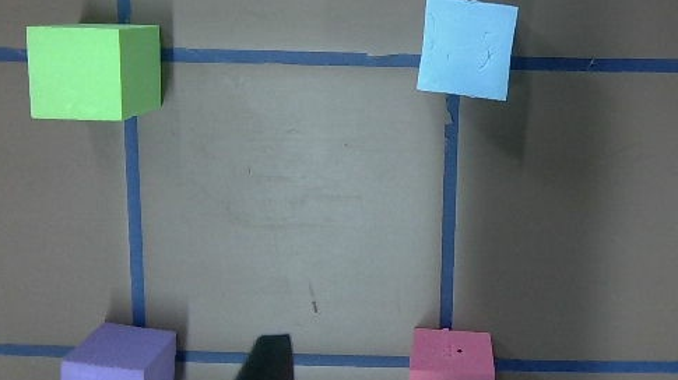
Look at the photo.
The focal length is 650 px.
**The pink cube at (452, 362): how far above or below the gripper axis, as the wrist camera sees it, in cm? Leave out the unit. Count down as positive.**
15

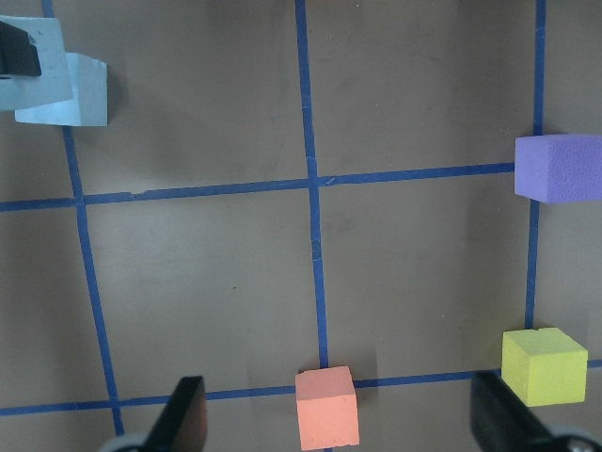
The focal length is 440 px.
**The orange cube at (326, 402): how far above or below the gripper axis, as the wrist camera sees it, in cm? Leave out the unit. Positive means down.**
15

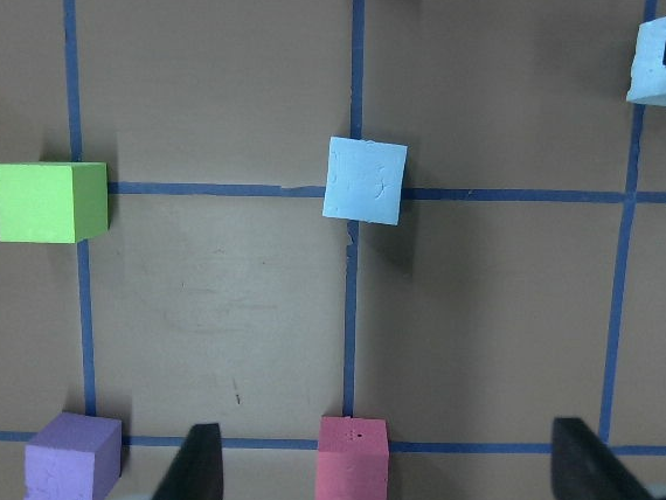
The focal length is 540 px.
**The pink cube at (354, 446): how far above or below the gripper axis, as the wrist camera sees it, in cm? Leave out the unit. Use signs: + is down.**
15

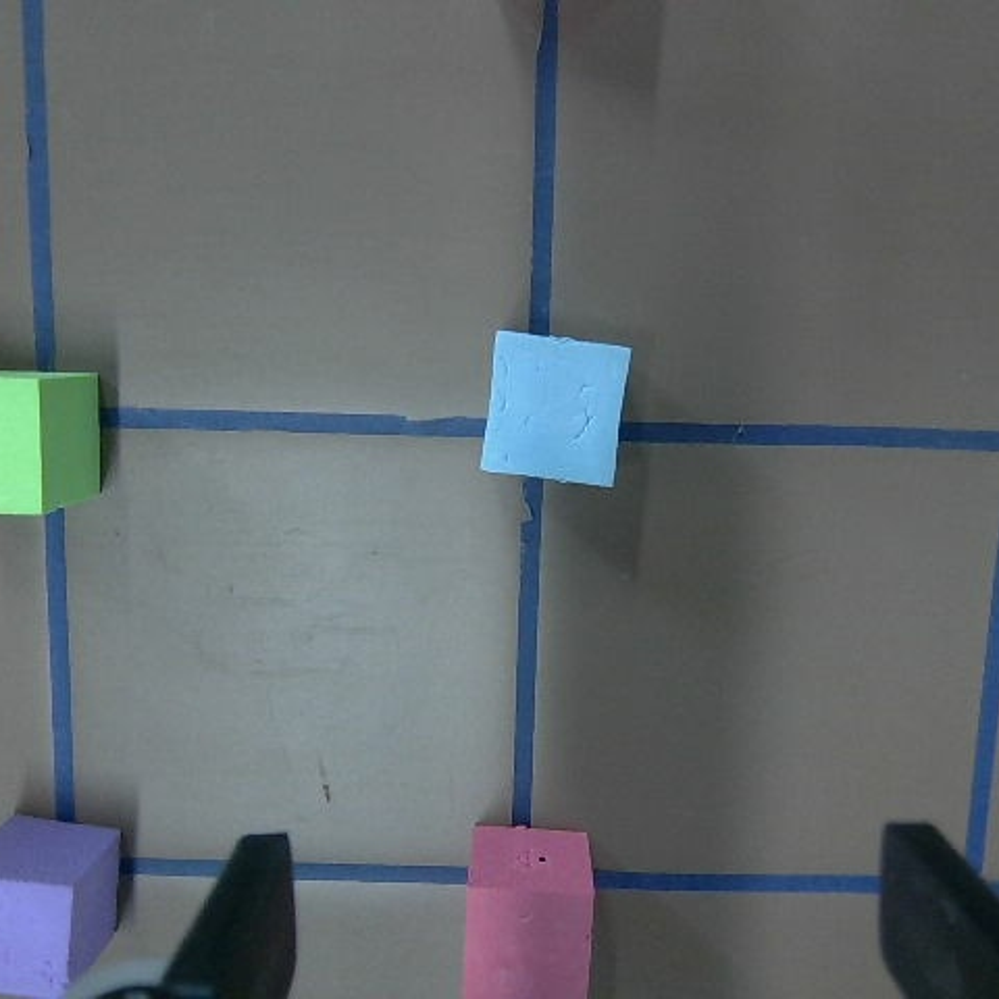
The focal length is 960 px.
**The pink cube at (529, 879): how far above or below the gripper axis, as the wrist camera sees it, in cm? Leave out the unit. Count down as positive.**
15

